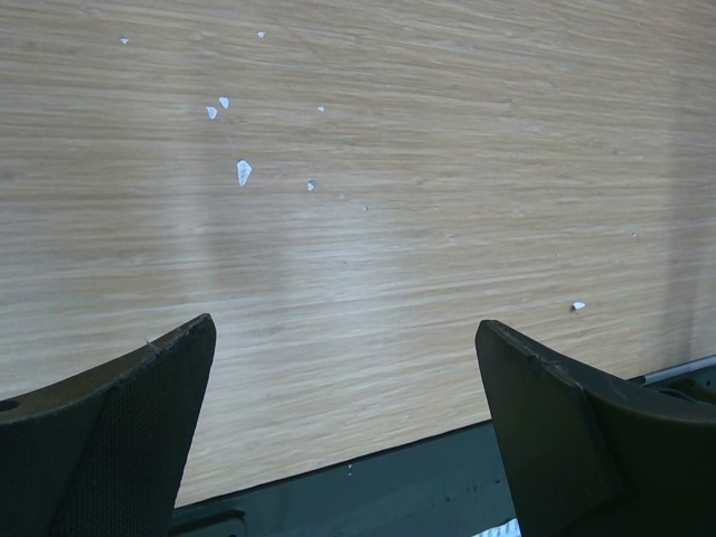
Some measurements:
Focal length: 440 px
the surface at x=77, y=17 / the surface at x=365, y=55 distance (cm): 17.7
more remote of the surface at x=304, y=294 and the surface at x=422, y=417: surface at x=422, y=417
the surface at x=77, y=17 distance from lens (cm): 24.2
more remote of the surface at x=365, y=55 and the surface at x=101, y=418: surface at x=365, y=55
camera depth of the surface at x=566, y=391 (cm): 8.9
